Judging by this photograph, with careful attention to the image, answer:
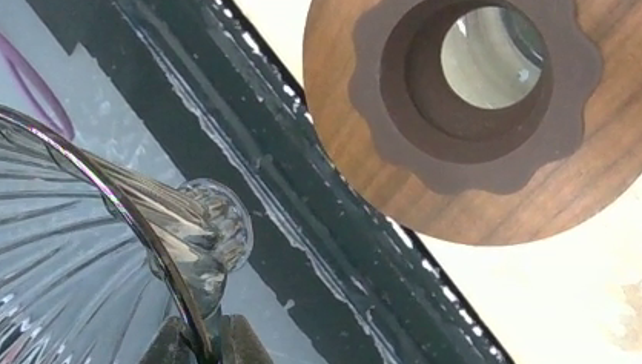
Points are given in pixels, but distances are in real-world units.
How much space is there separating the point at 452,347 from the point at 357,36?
0.831 ft

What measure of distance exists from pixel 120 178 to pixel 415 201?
0.321ft

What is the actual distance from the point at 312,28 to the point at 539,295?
0.22m

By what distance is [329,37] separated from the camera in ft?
0.68

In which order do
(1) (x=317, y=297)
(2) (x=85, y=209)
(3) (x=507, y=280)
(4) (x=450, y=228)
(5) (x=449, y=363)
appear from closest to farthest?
(2) (x=85, y=209), (4) (x=450, y=228), (3) (x=507, y=280), (5) (x=449, y=363), (1) (x=317, y=297)

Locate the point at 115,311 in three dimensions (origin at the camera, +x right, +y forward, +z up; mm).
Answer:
(-54, 168, -34)

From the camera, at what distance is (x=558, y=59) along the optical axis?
17.6cm

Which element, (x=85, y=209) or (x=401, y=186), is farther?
(x=401, y=186)

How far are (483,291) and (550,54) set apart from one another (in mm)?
225

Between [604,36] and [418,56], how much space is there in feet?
0.17

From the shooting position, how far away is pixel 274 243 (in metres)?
0.44

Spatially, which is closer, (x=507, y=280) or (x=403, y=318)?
(x=507, y=280)

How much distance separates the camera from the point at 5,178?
15.6cm

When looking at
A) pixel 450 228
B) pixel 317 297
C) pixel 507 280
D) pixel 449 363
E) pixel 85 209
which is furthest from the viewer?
pixel 317 297

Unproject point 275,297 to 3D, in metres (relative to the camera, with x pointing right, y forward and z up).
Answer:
(-0.032, 0.453, -0.079)

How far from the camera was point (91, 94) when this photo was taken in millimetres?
473

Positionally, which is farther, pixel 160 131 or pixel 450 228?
pixel 160 131

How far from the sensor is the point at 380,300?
414 millimetres

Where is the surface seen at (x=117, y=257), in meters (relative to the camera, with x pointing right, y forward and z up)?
(-0.053, 0.169, -0.020)

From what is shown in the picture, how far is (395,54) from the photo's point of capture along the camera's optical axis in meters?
0.20

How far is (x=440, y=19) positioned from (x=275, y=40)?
0.20 metres

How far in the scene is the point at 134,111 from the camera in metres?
0.46

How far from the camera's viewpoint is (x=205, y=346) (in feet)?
0.38
